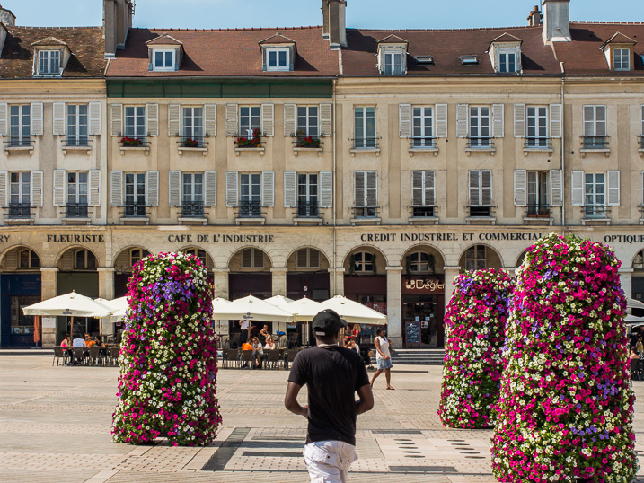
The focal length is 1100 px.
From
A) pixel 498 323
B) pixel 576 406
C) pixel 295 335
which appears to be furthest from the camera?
pixel 295 335

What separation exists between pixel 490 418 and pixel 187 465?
21.1ft

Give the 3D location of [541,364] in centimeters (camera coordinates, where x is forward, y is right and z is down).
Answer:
(1149, 231, 130)

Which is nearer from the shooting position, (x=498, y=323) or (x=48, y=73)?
(x=498, y=323)

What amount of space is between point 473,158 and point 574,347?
116 feet

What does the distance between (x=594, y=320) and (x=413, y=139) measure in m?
35.3

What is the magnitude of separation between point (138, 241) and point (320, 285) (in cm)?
794

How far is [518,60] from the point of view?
1842 inches

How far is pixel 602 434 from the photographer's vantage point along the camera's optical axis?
1140cm

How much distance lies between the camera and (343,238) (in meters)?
46.3

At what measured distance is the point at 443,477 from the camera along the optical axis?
12138mm

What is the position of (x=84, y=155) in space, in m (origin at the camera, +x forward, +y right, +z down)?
(46.97, -10.05, -3.63)

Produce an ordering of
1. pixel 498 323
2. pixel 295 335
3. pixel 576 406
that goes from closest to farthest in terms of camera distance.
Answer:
pixel 576 406 → pixel 498 323 → pixel 295 335

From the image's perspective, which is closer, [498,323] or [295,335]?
[498,323]

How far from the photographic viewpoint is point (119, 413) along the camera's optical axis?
48.0 feet

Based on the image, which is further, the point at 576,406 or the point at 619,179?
the point at 619,179

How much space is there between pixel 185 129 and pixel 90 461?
35.0 metres

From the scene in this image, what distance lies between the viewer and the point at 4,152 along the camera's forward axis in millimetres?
47148

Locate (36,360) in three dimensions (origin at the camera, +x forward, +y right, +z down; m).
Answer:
(40.87, -10.57, 4.41)

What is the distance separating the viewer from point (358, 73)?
46.8 meters

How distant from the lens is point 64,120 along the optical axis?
47176 mm

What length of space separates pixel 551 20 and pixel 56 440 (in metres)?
38.2

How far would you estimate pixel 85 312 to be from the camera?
37.3 meters
